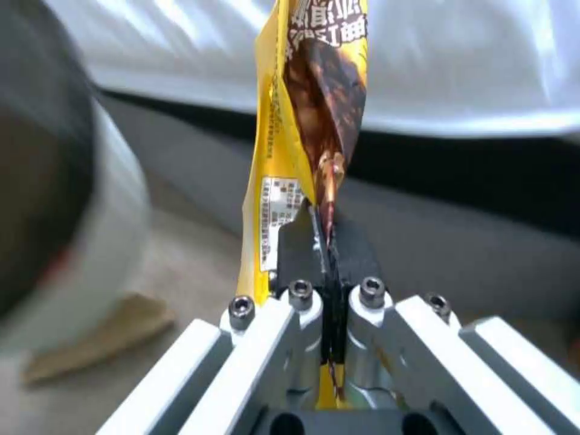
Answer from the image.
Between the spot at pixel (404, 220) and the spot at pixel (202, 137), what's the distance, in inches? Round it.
15 inches.
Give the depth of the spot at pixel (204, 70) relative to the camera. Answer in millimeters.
437 millimeters.
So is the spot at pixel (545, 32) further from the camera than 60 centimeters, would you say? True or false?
False.
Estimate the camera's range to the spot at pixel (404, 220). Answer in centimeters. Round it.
48 centimeters.
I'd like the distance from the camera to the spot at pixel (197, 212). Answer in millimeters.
710 millimeters.
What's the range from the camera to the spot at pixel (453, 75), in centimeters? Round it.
33 centimeters.
